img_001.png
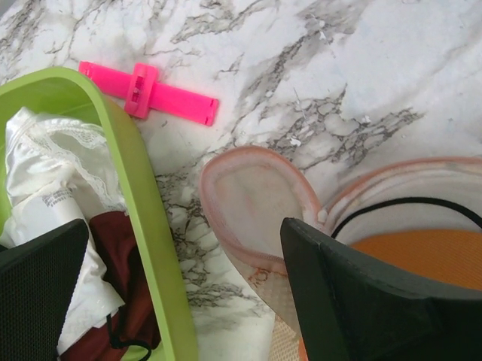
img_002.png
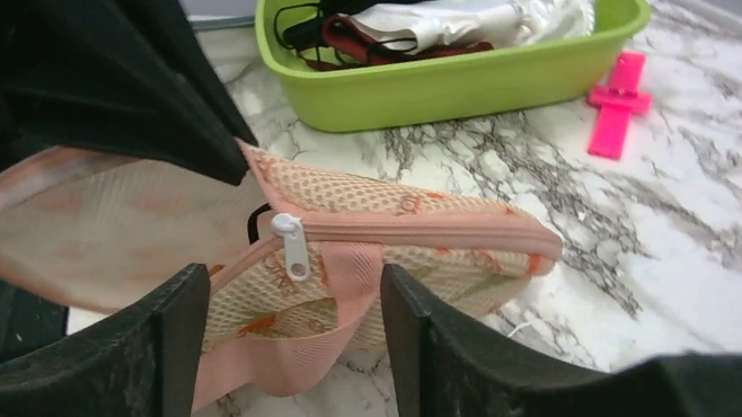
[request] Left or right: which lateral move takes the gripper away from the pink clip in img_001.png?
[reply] right
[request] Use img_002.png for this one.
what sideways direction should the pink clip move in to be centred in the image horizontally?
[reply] left
